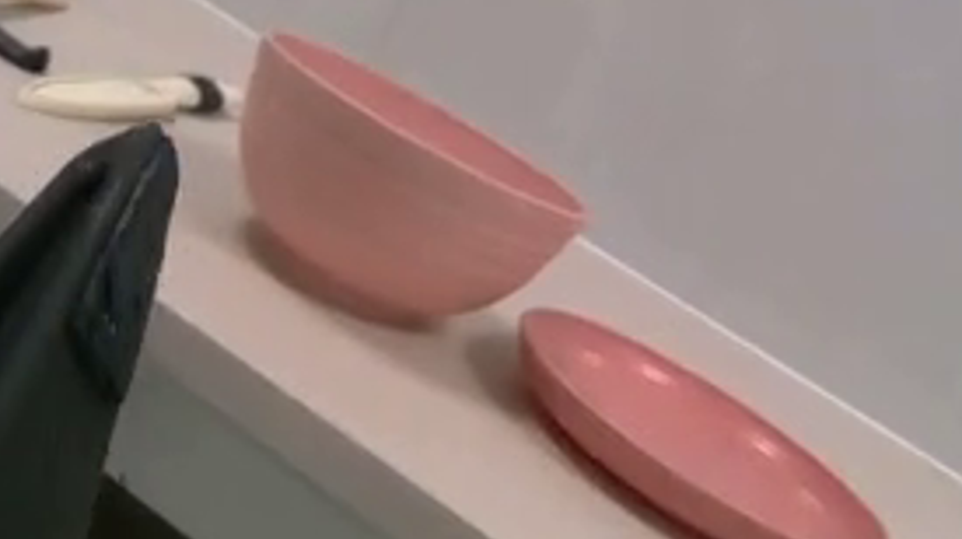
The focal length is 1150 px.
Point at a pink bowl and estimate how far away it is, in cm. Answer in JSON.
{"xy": [418, 222], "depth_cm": 38.1}
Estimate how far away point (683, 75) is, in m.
0.88
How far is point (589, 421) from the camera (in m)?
0.39
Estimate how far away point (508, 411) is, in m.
0.39
